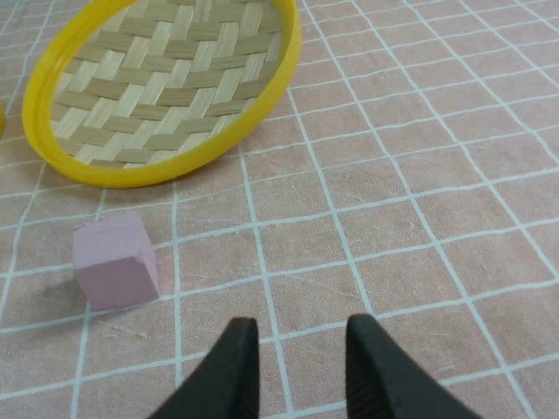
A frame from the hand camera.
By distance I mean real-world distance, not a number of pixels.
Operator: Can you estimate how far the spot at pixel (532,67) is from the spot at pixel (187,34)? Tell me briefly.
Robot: Roughly 10.9 inches.
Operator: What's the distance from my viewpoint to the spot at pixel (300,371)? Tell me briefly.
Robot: Approximately 9.5 inches.
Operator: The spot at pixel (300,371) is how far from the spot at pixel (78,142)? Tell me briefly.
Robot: 10.2 inches or so.
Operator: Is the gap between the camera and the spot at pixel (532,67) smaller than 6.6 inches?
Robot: no
